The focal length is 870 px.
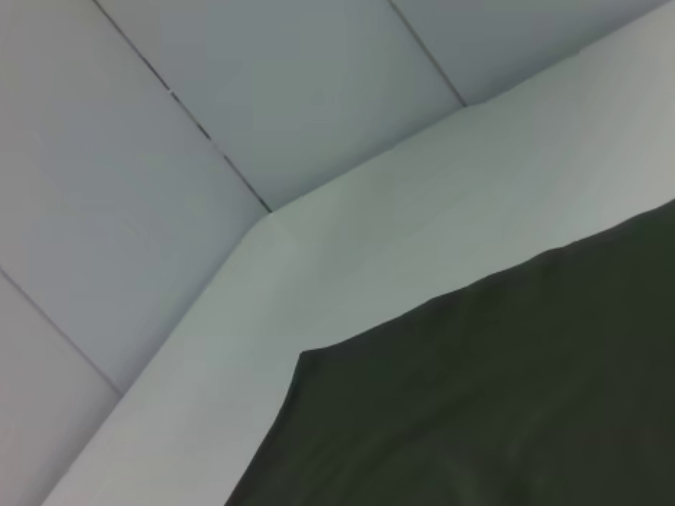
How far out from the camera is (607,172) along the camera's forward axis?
658 mm

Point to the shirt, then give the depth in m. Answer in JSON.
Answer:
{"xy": [562, 422], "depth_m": 0.457}

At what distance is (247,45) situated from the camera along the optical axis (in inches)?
43.89

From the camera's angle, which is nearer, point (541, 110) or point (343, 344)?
point (343, 344)

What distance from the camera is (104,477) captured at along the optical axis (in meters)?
0.872

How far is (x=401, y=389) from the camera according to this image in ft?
1.961

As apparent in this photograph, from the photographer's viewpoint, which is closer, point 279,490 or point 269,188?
point 279,490

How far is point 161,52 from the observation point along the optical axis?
3.882ft

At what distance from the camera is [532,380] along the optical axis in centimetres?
50.5

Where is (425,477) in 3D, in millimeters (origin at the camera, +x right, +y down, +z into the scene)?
(49, 126, 498)

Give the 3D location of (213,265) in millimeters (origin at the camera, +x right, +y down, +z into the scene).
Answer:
(-175, 17, 1224)

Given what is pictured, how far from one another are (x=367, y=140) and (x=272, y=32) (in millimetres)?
185

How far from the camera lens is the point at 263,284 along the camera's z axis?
1.026 meters

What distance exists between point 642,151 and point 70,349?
0.697 m

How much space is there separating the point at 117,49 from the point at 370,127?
0.370 meters

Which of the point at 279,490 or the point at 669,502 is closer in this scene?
the point at 669,502

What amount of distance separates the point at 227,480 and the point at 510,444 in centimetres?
28.0

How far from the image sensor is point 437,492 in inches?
18.92
